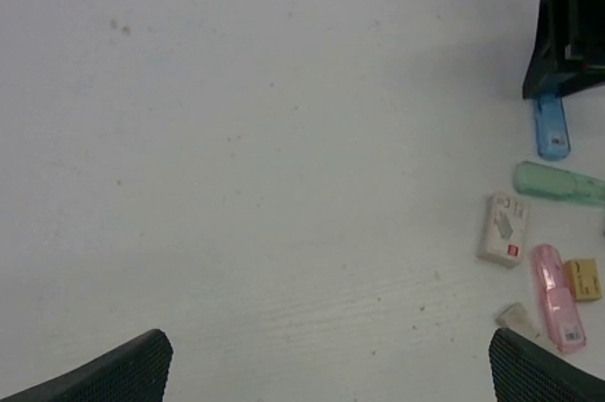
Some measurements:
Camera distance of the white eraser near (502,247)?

roughly 40.7 cm

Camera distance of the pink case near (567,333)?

roughly 40.1 cm

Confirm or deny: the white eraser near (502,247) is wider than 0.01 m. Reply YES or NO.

YES

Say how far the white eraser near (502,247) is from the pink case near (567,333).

roughly 8.1 cm

